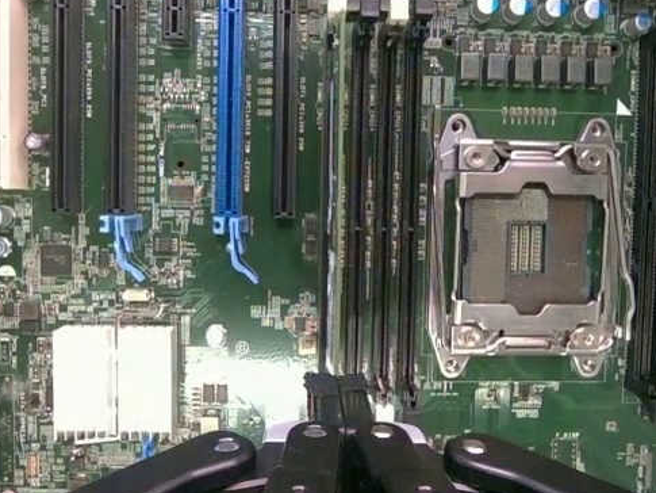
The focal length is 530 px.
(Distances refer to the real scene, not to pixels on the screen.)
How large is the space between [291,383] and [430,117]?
4.65 inches

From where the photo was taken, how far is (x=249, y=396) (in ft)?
0.695

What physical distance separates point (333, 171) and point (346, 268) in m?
0.038

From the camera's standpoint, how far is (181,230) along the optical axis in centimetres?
20.5

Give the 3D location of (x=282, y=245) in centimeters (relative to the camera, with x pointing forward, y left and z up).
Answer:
(20.8, 1.8, 0.0)

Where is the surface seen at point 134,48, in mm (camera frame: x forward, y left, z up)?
(197, 74, 75)

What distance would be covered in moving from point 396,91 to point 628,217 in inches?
4.19

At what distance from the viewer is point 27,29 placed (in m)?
0.193

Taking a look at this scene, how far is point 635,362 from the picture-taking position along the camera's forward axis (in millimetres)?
216

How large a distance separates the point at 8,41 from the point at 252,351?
14.5 centimetres

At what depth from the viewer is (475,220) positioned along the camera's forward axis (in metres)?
0.208

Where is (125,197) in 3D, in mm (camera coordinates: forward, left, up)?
(197, 76, 18)

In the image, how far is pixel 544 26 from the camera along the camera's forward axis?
0.207 meters

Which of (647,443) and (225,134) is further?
(647,443)

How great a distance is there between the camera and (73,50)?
19.4cm

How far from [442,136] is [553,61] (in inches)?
1.98

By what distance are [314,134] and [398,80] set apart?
0.038 m

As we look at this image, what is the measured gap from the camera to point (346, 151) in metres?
0.205

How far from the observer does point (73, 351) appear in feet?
0.642
